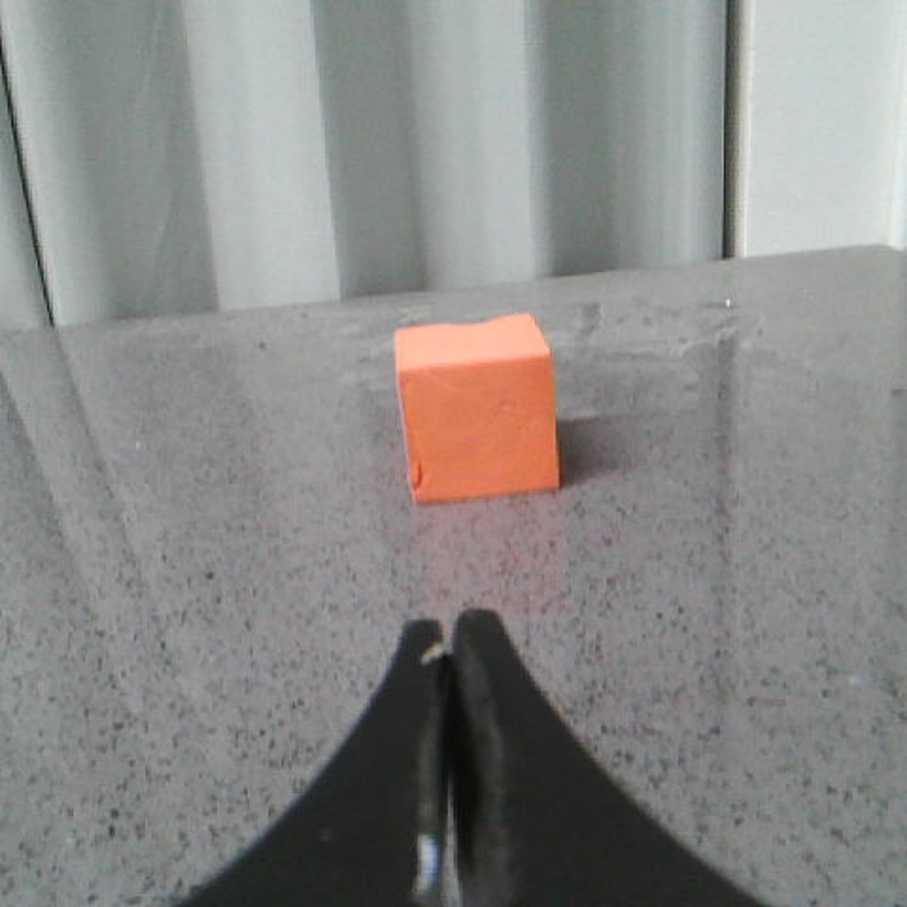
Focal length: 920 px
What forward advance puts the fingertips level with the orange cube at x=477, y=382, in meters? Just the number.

0.241

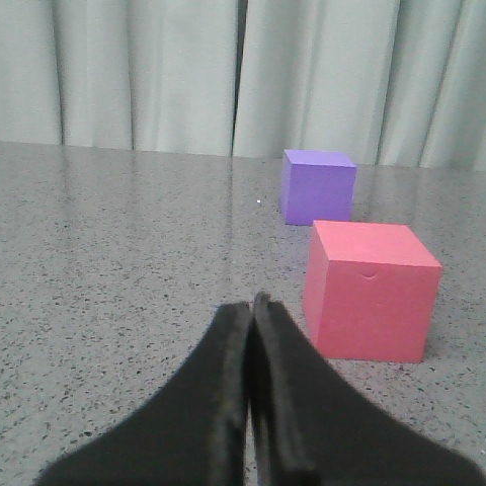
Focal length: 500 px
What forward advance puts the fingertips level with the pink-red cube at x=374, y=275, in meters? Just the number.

0.138

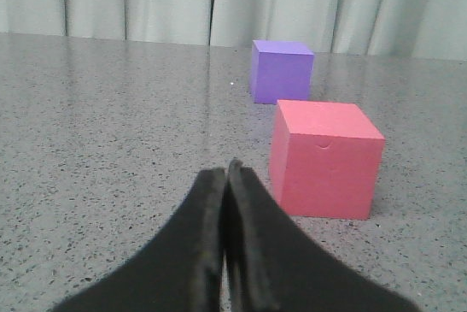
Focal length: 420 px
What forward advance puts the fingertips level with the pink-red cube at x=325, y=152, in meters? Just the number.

0.139

